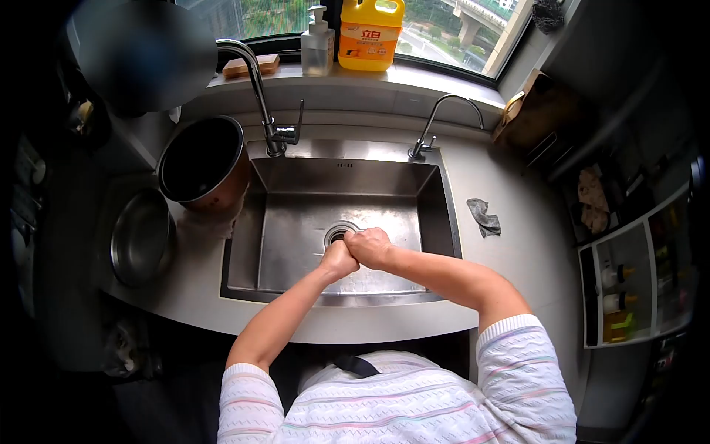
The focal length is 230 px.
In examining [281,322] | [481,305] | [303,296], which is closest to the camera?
[481,305]

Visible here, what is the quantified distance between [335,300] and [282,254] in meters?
0.24

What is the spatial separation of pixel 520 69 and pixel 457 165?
0.39 m

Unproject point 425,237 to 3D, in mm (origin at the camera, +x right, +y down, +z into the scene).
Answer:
(211, 72, 699)

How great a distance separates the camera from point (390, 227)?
740mm

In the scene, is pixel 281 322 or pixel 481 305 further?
pixel 281 322

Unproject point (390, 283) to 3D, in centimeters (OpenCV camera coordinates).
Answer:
(9.6, 21.0, 66.7)

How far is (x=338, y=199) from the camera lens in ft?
2.52

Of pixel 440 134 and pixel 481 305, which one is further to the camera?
pixel 440 134

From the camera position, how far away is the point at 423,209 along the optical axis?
2.334ft

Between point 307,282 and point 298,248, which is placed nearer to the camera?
point 307,282

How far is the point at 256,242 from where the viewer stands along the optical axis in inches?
25.36

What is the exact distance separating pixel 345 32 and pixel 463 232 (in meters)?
0.59

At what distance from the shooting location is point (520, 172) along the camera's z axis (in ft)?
2.18

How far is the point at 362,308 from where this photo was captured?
0.47 metres

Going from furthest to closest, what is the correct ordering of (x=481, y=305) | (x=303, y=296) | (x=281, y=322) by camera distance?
(x=303, y=296), (x=281, y=322), (x=481, y=305)

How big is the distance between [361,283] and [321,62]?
24.65 inches

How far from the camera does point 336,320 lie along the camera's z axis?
17.81 inches

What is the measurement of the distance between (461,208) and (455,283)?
0.34 m

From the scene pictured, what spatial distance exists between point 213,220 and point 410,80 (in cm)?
64.2

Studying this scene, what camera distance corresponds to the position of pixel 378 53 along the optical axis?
0.47 meters

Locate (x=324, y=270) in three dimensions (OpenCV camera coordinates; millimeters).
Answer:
(-60, 98, 389)

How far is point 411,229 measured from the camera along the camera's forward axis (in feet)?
2.44
